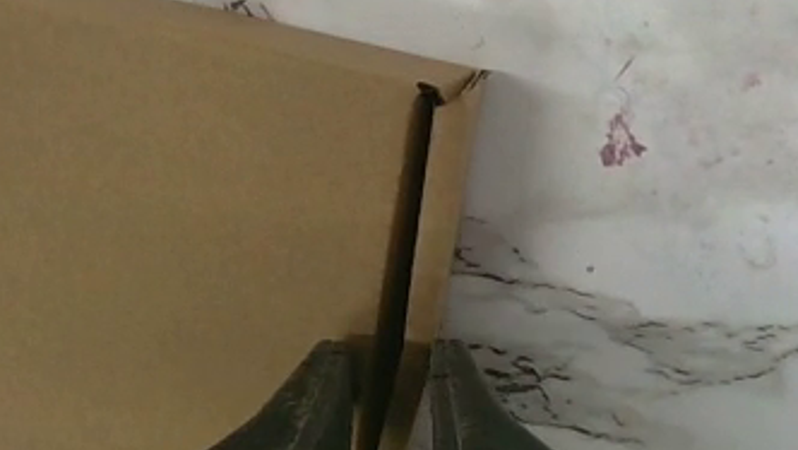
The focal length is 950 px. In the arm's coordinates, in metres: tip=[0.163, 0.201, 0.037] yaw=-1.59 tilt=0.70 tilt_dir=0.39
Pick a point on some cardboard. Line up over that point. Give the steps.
Cardboard: at (94, 203)
Spot straight below the gripper: (411, 342)
Gap right in the picture ≈ -0.054 m
Gap up in the picture ≈ 0.022 m
Picture right, in the arm's axes = (cos(yaw), sin(yaw)) = (cos(-1.59), sin(-1.59)) = (-0.019, -1.000)
Picture up, in the arm's axes = (-sin(yaw), cos(yaw)) = (1.000, -0.019)
Move = gap right × picture right + gap up × picture up = -0.054 × (-0.019, -1.000) + 0.022 × (1.000, -0.019) = (0.023, 0.054) m
Goal = tip + move = (0.163, 0.201) + (0.023, 0.054) = (0.186, 0.255) m
Distance to move = √(0.023² + 0.054²) = 0.059 m
Lined up to begin with (within 0.02 m)? 0.059 ≥ 0.02, so no
